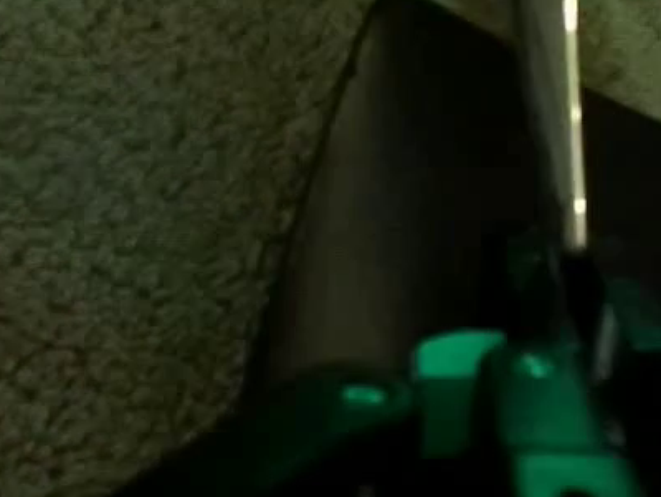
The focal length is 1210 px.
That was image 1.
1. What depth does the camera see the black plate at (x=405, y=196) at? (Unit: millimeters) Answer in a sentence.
Along the camera's viewing axis, the black plate at (x=405, y=196) is 186 mm out.
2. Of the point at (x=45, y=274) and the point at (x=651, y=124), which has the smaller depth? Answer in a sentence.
When the point at (x=45, y=274) and the point at (x=651, y=124) are compared by distance to the camera, the closer is the point at (x=45, y=274).
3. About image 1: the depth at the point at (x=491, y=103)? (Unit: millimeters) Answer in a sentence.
The camera is separated from the point at (x=491, y=103) by 198 mm.
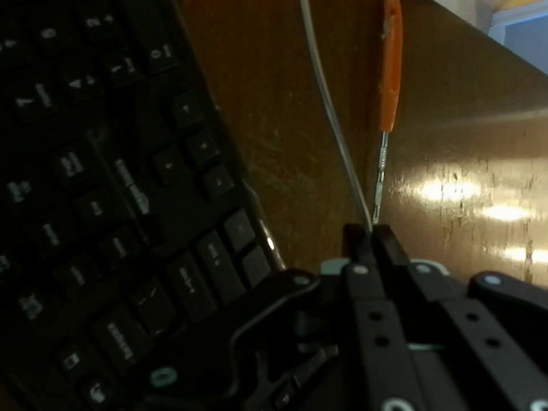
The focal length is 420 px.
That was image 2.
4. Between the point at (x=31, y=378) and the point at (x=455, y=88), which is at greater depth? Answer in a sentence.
Depth comparison of the point at (x=31, y=378) and the point at (x=455, y=88): the farther is the point at (x=455, y=88).
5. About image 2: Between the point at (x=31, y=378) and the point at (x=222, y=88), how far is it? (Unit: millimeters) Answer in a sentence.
A string stretched from the point at (x=222, y=88) to the point at (x=31, y=378) would measure 162 mm.
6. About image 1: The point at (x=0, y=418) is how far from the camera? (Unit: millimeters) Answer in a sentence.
Looking through the camera, the point at (x=0, y=418) is about 171 mm away.
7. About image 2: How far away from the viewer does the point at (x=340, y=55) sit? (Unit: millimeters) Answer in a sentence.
The point at (x=340, y=55) has a depth from the camera of 297 mm.
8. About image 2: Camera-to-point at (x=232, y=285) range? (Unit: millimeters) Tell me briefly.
The point at (x=232, y=285) sits 221 mm from the camera.
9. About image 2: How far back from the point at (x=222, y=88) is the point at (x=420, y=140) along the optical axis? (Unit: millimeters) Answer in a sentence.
The depth of the point at (x=420, y=140) exceeds that of the point at (x=222, y=88) by 138 mm.
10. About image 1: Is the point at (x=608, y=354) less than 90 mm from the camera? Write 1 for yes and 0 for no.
0
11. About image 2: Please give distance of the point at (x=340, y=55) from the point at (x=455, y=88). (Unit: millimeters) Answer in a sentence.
The point at (x=340, y=55) and the point at (x=455, y=88) sit about 174 mm from each other.
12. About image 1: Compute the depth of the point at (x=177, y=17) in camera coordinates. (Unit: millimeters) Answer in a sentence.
Seen from the camera, the point at (x=177, y=17) lies at a depth of 198 mm.
